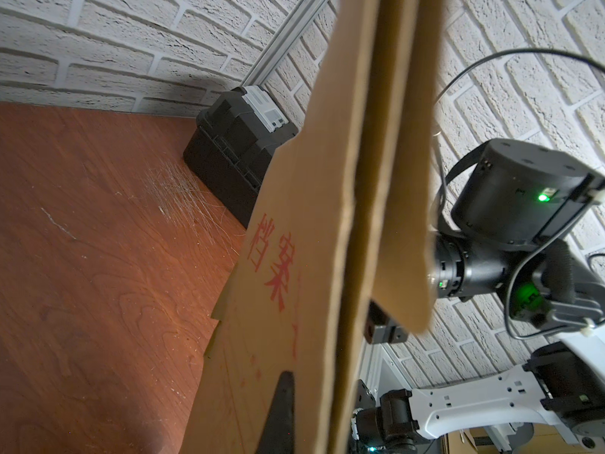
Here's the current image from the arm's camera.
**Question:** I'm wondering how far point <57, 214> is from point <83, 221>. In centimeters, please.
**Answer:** about 2.7 centimeters

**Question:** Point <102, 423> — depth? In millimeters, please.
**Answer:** about 261 millimeters

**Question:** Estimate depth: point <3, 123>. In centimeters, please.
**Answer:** about 33.8 centimeters

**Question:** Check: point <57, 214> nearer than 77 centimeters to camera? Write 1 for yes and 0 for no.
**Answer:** 1

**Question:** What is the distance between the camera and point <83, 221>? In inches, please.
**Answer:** about 13.6 inches

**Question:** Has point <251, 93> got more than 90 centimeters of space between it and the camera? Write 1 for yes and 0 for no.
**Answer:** 0

